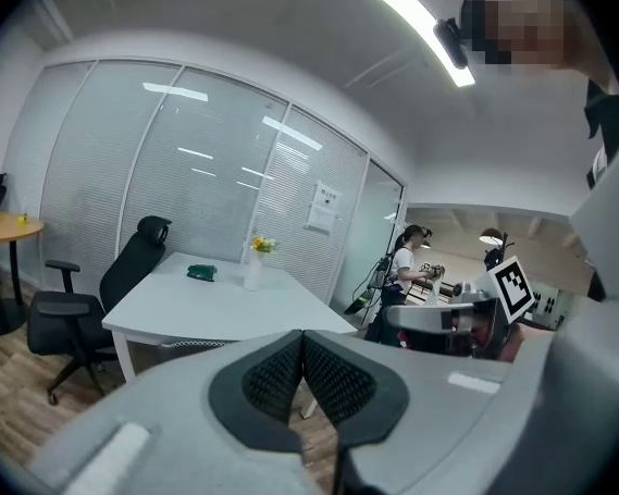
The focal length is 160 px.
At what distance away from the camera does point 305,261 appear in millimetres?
1749

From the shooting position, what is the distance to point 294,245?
1.647 meters

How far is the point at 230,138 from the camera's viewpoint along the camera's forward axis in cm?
116.0

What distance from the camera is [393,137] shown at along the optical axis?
7.079ft

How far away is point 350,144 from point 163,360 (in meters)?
2.356

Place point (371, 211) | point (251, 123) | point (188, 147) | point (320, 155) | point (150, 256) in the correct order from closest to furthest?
point (150, 256) → point (188, 147) → point (251, 123) → point (320, 155) → point (371, 211)

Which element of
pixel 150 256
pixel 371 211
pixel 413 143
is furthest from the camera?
pixel 413 143

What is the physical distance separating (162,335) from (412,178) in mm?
3443

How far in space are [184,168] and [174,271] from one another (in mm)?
857

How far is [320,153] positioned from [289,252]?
1.107 meters

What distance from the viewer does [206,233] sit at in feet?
3.981

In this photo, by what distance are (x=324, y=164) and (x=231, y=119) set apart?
3.364 feet

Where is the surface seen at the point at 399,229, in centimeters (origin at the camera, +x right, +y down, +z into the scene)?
(149.0, -30.7, 251.7)

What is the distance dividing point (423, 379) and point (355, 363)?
2.8 centimetres

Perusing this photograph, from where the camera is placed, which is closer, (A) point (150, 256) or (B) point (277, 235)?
(A) point (150, 256)

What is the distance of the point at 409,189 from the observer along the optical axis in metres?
2.516

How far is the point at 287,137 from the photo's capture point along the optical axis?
4.636ft

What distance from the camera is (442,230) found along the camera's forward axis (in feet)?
9.948

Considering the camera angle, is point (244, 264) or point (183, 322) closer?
point (183, 322)

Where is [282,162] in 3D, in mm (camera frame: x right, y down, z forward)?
(-250, -807, 1432)

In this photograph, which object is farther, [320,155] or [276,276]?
[320,155]

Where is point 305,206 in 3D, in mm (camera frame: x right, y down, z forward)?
(-42, -421, 1628)

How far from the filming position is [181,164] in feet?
3.308
